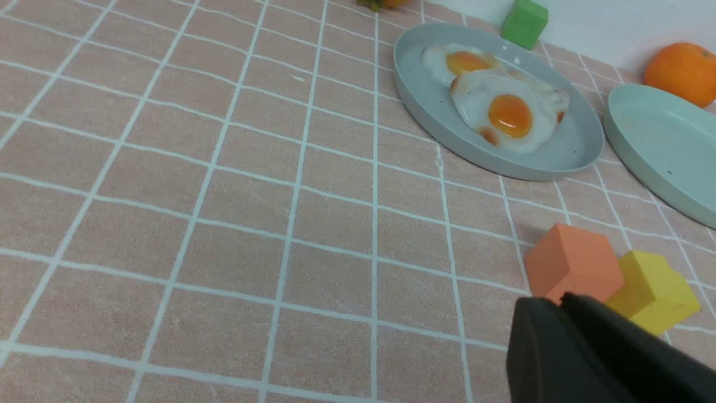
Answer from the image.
closer to viewer the spot at (479, 197) vs the spot at (254, 277)	the spot at (254, 277)
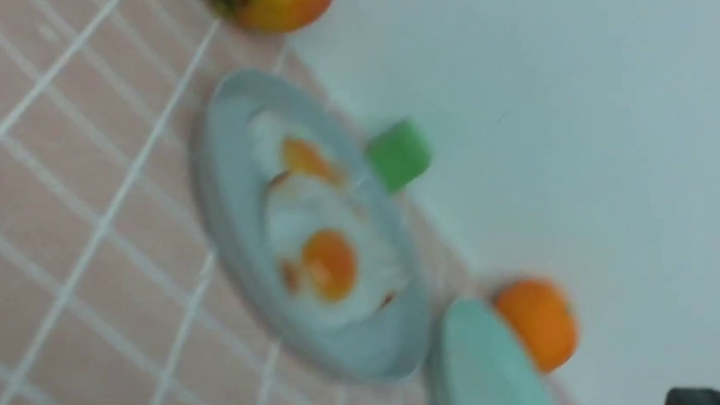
closer to viewer the spot at (657, 309) vs the spot at (694, 9)	the spot at (694, 9)
